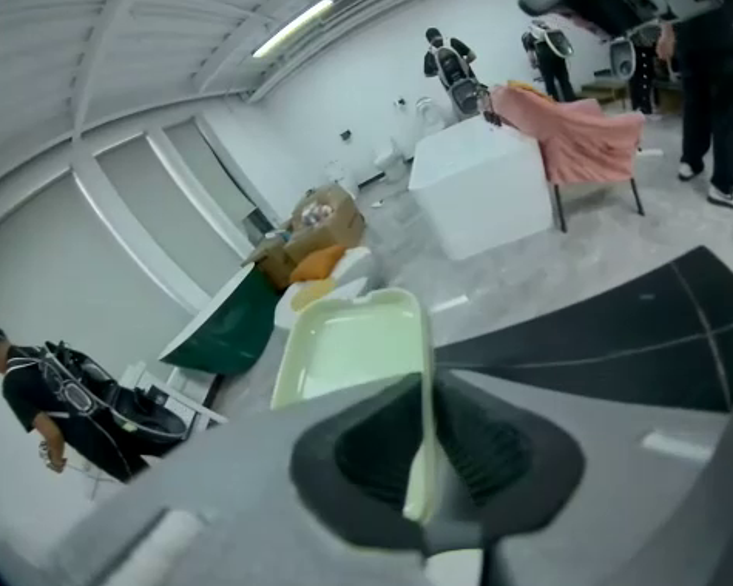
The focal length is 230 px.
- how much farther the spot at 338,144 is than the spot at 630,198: 305 centimetres
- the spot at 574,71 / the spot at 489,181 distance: 419 centimetres
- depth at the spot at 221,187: 297 centimetres
